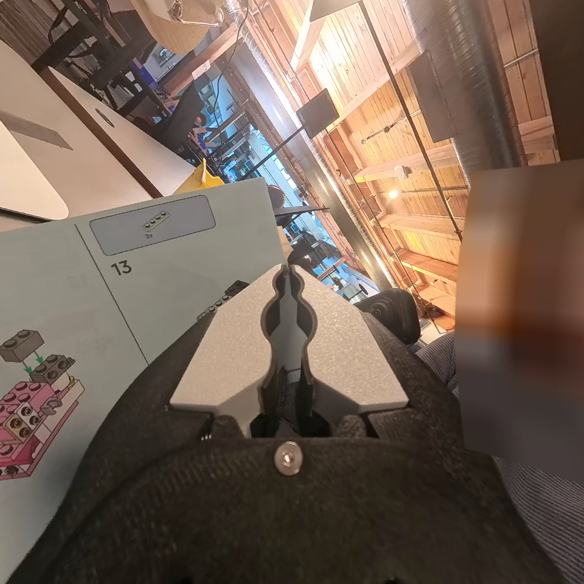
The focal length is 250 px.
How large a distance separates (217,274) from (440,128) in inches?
113.68

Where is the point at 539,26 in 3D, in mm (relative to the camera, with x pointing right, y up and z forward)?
(1523, 1633, 1508)

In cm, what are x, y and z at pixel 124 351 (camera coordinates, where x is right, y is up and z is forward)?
(-8.8, -3.1, 12.9)

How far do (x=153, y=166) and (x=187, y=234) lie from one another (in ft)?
1.772

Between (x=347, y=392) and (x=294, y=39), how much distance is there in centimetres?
655.1

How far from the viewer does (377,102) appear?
3974 mm

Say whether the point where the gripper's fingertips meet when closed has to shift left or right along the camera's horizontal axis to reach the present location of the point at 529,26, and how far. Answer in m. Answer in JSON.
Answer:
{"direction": "right", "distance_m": 1.906}

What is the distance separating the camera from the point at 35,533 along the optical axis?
78 millimetres

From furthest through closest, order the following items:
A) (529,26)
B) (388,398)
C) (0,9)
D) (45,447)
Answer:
(0,9), (529,26), (45,447), (388,398)

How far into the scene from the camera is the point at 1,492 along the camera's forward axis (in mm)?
78

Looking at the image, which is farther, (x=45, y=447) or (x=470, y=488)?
(x=45, y=447)

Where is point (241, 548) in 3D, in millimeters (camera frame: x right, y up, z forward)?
(-8, -41, 39)

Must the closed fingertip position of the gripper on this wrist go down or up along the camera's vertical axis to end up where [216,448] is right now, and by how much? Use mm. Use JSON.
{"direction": "down", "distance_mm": 48}

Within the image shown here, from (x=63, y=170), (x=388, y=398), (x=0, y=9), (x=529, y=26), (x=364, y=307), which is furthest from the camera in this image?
(x=0, y=9)

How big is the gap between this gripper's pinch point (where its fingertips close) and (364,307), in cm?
9.0

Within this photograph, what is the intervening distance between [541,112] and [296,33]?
4329mm

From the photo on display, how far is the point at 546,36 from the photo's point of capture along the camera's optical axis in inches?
59.69

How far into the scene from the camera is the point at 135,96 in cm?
301.9

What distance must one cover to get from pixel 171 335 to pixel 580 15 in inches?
103.71

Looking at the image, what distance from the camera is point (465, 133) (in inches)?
81.00

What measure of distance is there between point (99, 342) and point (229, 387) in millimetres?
99

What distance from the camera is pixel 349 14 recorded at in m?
3.357

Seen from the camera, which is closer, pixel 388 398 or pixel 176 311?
pixel 388 398

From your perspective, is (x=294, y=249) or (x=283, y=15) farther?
(x=283, y=15)

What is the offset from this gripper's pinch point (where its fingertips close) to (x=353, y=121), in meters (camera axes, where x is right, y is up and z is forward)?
(1.219, 3.348, 4.673)

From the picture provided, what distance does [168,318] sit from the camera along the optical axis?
5.10 inches

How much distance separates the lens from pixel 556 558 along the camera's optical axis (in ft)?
0.642
